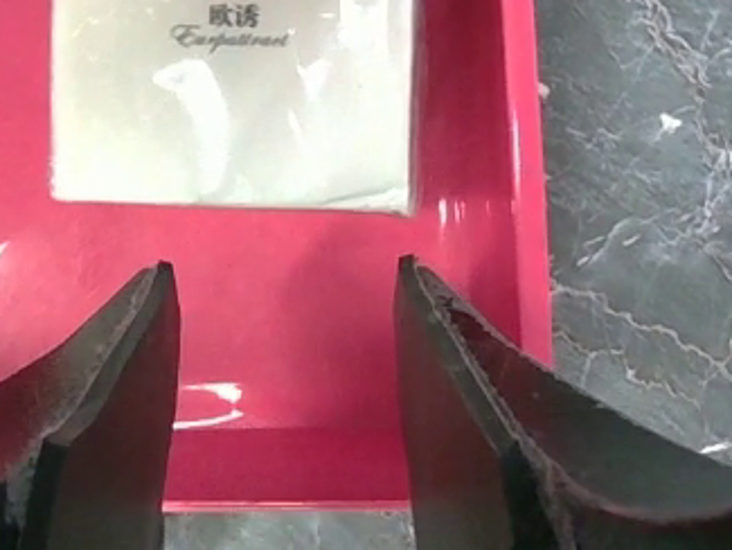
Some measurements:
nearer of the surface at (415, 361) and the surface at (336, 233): The surface at (415, 361).
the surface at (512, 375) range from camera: 102 mm.
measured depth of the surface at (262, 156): 146 mm.
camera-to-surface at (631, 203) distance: 202 mm.
